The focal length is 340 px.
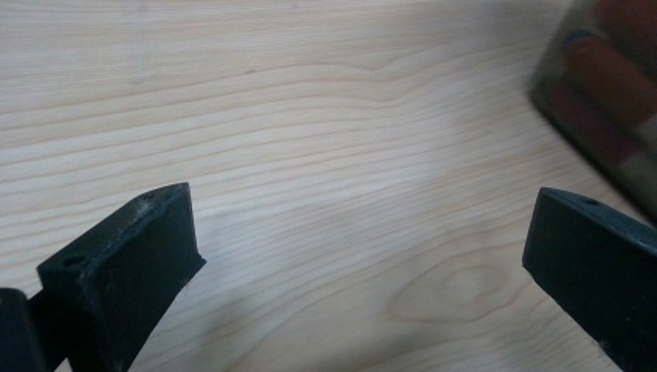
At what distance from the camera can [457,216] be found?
0.446 feet

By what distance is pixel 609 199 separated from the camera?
0.148m

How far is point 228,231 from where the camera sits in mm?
123

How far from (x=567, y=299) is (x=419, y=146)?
0.090 meters

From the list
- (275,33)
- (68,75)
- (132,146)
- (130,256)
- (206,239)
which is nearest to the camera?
(130,256)

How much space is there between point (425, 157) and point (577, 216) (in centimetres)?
8.0

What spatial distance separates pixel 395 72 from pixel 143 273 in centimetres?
15.9

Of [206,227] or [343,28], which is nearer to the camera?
[206,227]

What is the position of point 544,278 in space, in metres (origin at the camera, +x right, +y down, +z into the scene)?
(0.055, 0.023, 0.084)

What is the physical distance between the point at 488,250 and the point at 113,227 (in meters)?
0.122

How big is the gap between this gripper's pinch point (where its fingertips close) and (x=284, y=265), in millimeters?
33

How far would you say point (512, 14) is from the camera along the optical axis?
0.744 feet

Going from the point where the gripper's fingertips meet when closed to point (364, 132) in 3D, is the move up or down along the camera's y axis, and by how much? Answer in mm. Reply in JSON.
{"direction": "up", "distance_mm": 33}

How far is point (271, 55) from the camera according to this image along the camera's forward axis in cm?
18.4

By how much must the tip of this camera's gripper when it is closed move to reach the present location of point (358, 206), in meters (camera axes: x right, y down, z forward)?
(0.002, 0.001, 0.021)

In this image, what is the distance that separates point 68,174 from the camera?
131mm

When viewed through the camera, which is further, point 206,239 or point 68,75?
point 68,75

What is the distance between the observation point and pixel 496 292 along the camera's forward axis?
119 mm

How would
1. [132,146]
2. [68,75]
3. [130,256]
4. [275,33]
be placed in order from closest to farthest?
[130,256]
[132,146]
[68,75]
[275,33]

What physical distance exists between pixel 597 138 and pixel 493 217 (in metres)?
0.066

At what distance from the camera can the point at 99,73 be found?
0.166 m

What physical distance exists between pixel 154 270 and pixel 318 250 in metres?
0.061

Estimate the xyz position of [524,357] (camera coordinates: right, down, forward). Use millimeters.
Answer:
(63, 55, 108)

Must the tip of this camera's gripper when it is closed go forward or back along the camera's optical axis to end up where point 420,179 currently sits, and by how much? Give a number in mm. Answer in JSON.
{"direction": "forward", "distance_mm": 31}

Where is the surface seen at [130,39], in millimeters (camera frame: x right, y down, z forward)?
(-108, -80, 183)

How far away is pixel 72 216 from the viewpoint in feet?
0.397
